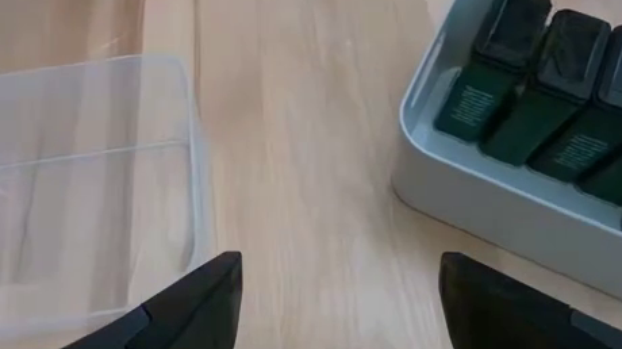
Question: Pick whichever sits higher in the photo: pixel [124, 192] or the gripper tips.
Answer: Pixel [124, 192] is higher in the photo.

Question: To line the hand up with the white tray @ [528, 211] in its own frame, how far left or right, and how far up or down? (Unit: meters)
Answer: It's 0.10m to the right and 0.03m down in the gripper's frame.

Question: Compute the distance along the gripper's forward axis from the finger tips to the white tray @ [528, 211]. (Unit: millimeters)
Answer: 106mm in the pointing direction.

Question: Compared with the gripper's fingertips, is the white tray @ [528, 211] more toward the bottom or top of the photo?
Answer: The white tray @ [528, 211] is nearer the top of the photo than the gripper's fingertips.

